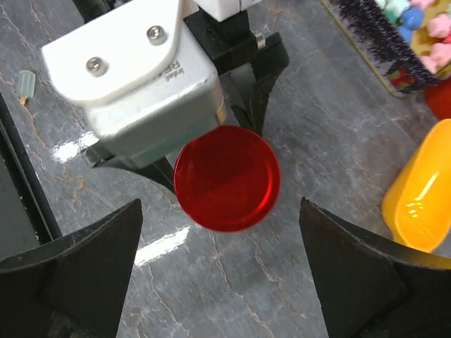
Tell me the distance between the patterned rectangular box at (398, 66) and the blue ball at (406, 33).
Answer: My estimate is 5.0 cm.
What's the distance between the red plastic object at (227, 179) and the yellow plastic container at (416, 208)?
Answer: My estimate is 22.1 cm.
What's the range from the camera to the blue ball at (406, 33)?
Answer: Close to 28.1 cm.
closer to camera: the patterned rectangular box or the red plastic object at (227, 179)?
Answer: The red plastic object, it seems.
